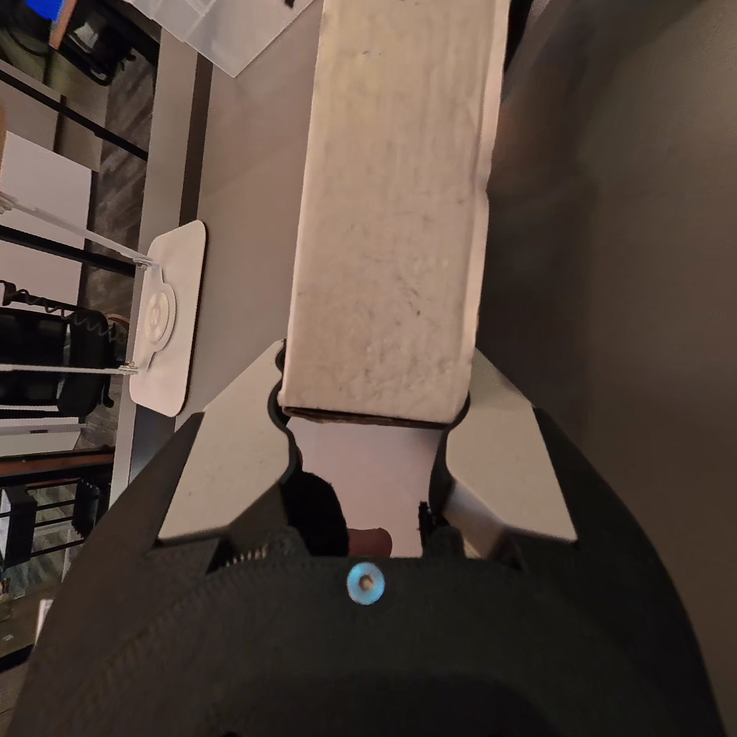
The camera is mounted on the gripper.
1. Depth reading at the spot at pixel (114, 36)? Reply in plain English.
Roughly 186.4 cm from the viewpoint.
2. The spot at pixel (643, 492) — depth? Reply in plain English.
I'd estimate 12.0 cm.
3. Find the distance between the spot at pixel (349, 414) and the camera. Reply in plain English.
About 8.8 cm from the camera.
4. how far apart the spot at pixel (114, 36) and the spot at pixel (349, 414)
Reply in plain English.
I'd say 309.0 cm.
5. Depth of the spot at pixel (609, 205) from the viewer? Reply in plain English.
The spot at pixel (609, 205) sits about 13.4 cm away.
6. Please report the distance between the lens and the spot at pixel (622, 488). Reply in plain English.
Roughly 12.3 cm from the viewpoint.
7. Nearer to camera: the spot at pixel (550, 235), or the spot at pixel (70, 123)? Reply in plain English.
That's the spot at pixel (550, 235).
